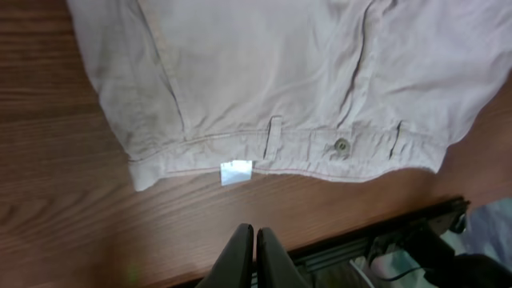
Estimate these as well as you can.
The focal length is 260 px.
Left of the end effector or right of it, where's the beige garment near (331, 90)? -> right
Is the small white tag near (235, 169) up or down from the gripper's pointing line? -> down
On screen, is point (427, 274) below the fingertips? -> yes
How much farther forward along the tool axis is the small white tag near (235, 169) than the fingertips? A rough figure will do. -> 19 cm
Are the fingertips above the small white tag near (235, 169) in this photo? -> no
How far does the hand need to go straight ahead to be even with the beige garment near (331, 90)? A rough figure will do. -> 21 cm
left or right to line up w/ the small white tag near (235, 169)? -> left
